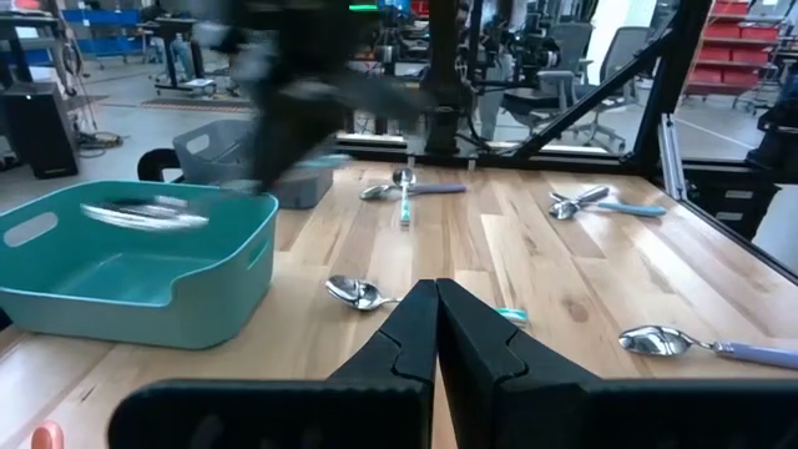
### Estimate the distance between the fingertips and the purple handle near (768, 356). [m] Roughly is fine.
0.36

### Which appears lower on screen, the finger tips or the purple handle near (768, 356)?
the purple handle near (768, 356)

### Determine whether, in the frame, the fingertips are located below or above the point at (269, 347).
above

